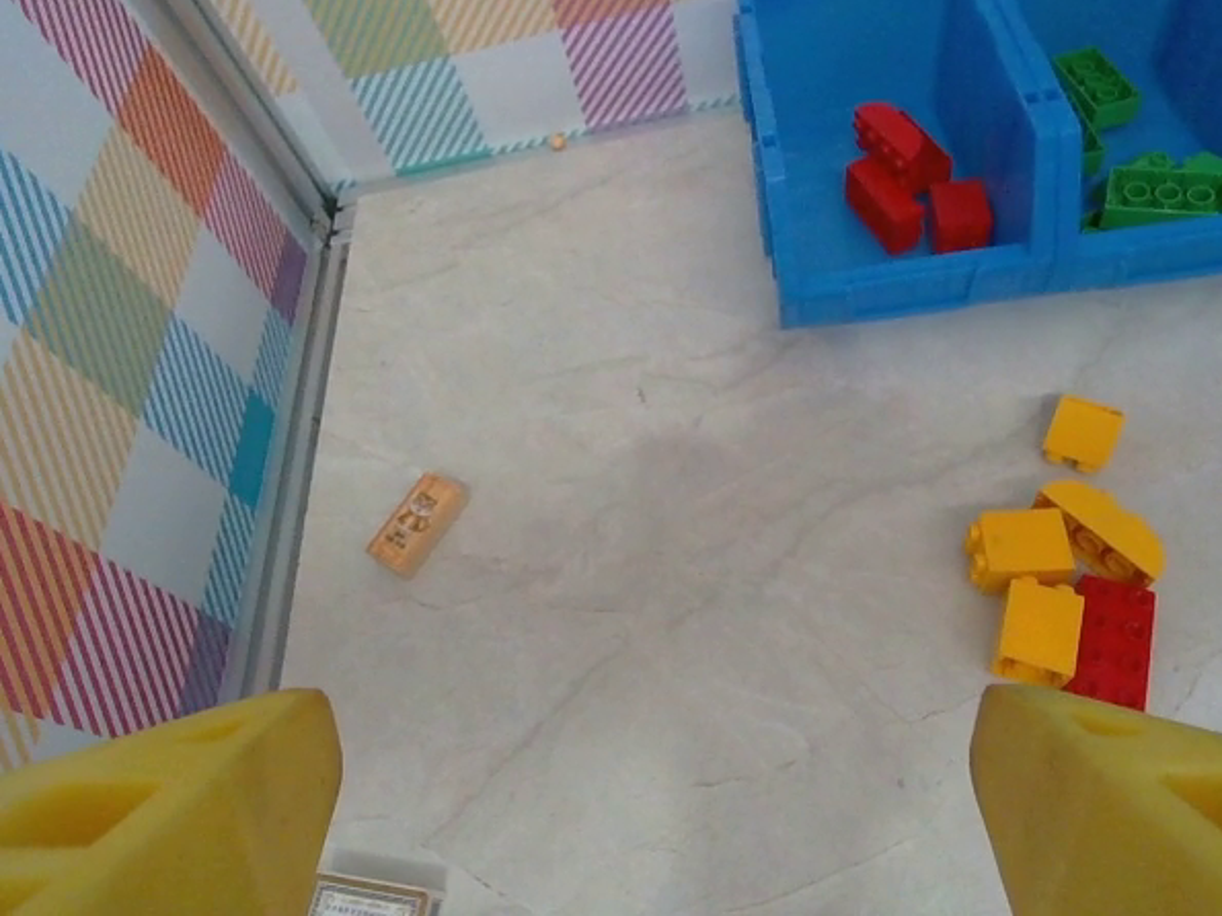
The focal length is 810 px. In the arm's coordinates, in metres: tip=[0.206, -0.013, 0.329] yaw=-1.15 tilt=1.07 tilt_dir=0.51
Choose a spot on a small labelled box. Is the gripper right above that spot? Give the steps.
Small labelled box: at (432, 506)
Spot straight below the gripper: (773, 912)
Error right in the image ~ -0.180 m
Error up in the image ~ 0.211 m
Image right, in the arm's axes = (cos(yaw), sin(yaw)) = (cos(-1.15), sin(-1.15)) = (0.408, -0.913)
Image up, in the arm's axes = (-sin(yaw), cos(yaw)) = (0.913, 0.408)
Move = error right * image right + error up * image up = -0.180 * (0.408, -0.913) + 0.211 * (0.913, 0.408) = (0.119, 0.250) m
Goal = tip + move = (0.206, -0.013) + (0.119, 0.250) = (0.325, 0.237) m
Length of the move = sqrt(0.119**2 + 0.250**2) = 0.277 m
Lined up (within 0.02 m)? 0.277 >= 0.02, so no
